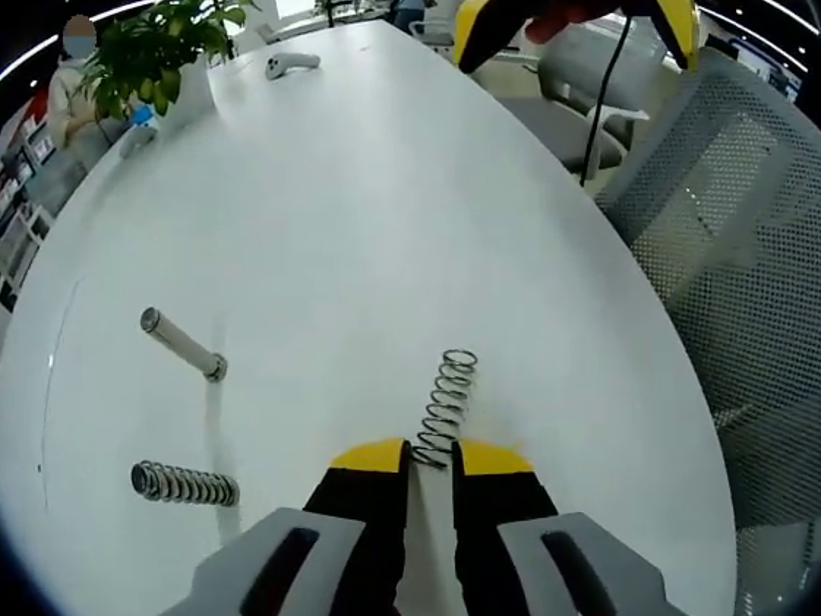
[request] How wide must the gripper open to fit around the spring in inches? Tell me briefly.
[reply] Side to side, the width of the spring is about 0.6 in.
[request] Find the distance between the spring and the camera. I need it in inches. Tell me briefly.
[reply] The depth of the spring is 5.2 in.
